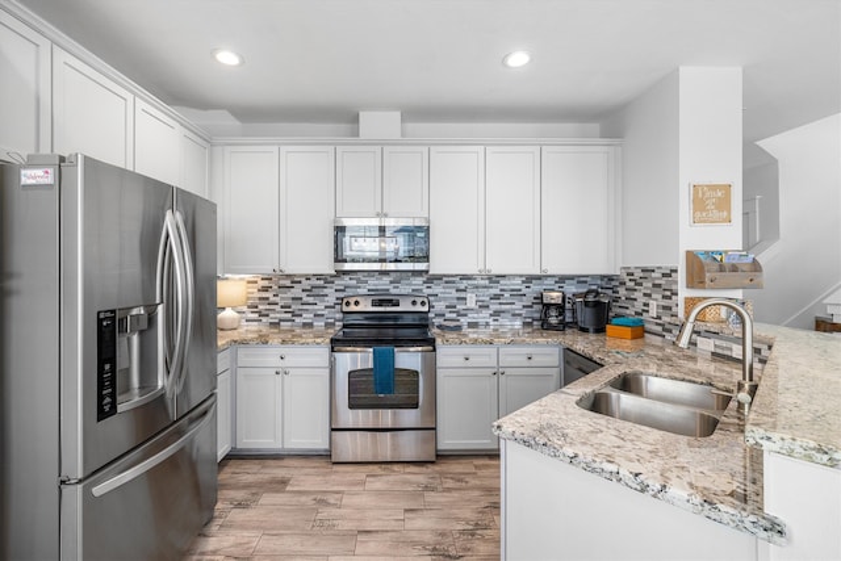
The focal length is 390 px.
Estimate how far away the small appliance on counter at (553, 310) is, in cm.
322.1
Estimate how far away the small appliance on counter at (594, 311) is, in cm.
304.5
